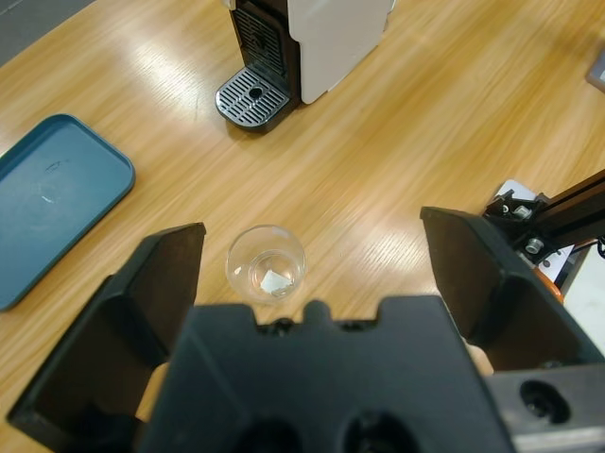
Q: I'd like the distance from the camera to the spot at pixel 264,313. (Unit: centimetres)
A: 32.2 centimetres
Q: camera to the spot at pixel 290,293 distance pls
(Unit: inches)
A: 12.9 inches
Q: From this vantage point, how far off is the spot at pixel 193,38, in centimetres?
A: 43.1 centimetres
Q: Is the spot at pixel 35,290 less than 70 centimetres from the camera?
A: Yes
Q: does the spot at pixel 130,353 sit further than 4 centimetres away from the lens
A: Yes
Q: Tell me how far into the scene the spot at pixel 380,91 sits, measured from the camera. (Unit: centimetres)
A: 41.1 centimetres
